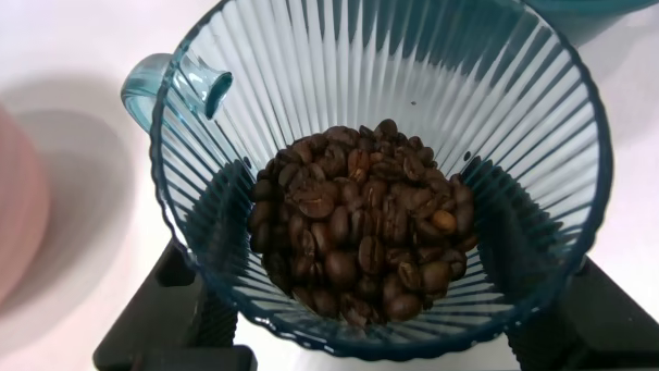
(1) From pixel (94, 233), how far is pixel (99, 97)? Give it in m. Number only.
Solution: 0.100
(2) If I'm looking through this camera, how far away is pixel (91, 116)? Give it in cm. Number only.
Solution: 23.1
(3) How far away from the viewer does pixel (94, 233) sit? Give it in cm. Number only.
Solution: 19.5
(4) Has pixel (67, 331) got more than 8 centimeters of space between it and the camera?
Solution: Yes
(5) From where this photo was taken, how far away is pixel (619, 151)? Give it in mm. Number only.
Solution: 189
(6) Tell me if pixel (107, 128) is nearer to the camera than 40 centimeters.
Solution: Yes
